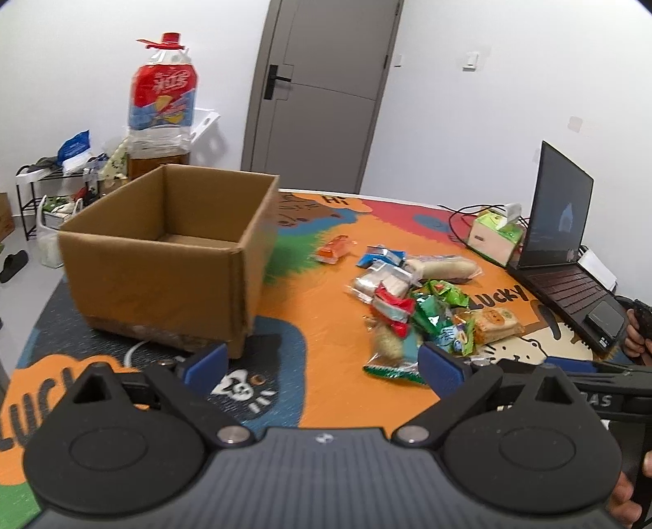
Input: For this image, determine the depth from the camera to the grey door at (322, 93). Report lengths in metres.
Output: 1.792
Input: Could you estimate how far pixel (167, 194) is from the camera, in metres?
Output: 0.352
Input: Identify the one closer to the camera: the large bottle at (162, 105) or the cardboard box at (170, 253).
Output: cardboard box
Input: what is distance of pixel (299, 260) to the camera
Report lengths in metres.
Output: 0.395
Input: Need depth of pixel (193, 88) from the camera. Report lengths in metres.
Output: 0.393
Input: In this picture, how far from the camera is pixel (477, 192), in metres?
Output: 1.195
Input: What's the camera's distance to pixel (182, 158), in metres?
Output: 0.444
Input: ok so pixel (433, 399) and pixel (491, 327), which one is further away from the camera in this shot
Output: pixel (491, 327)
